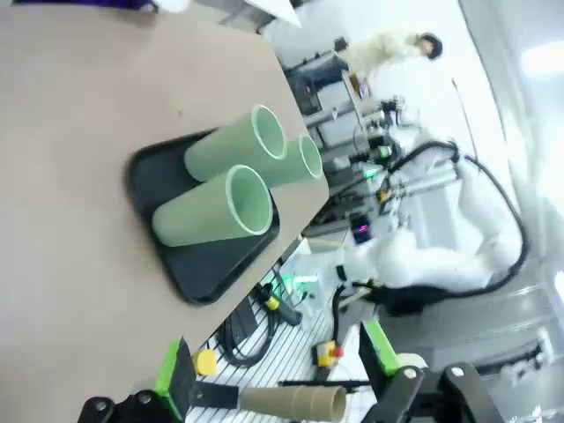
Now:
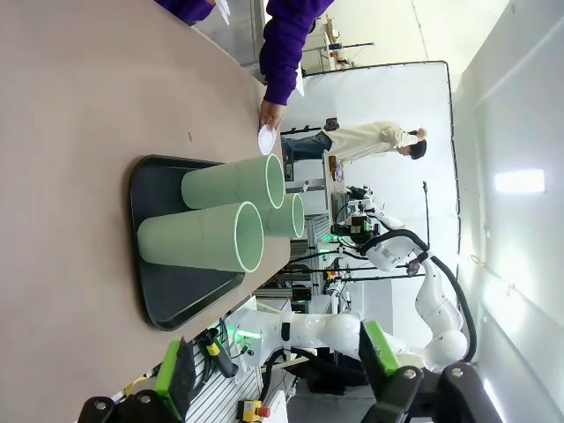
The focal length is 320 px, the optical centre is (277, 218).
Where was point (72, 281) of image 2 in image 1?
[102, 290]
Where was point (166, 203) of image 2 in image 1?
[171, 187]
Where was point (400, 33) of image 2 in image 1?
out of view
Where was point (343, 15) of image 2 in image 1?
out of view
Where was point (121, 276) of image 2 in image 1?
[148, 268]
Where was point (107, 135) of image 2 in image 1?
[93, 147]
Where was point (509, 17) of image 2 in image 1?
out of view
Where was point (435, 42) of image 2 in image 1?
out of view
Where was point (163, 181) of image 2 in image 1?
[165, 165]
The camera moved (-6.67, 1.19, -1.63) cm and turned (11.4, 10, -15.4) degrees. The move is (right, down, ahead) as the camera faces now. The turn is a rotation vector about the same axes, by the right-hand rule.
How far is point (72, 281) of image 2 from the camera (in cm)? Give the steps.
Match in image 1: (102, 290)
Lens distortion: too large to triangulate
Estimated depth ~ 29.9 cm
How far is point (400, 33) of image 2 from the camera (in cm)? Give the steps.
Match in image 1: out of view, so can't triangulate
Estimated depth ~ 329.9 cm
